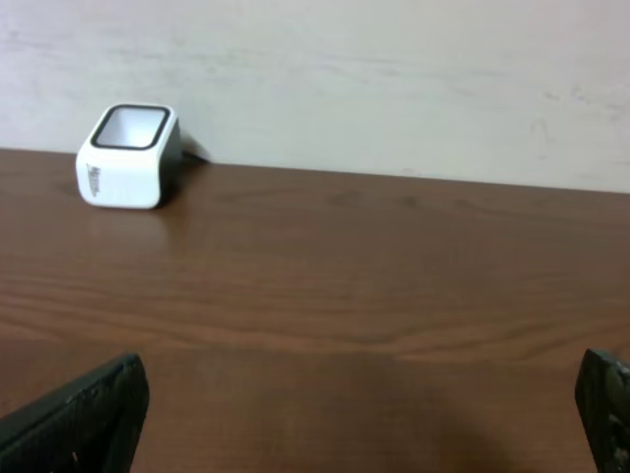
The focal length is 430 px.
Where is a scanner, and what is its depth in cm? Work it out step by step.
Position in the image: (129, 158)
Edge pixels: (76, 156), (181, 156)
Apparent span = 181 - 76 = 105 px
Actual span ≈ 11.5 cm
Depth = focal length × actual span / apparent span = 430 × 11.5 / 105 = 47.1 cm
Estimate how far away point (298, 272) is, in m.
0.407
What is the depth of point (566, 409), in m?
0.296
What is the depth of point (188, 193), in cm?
52.5
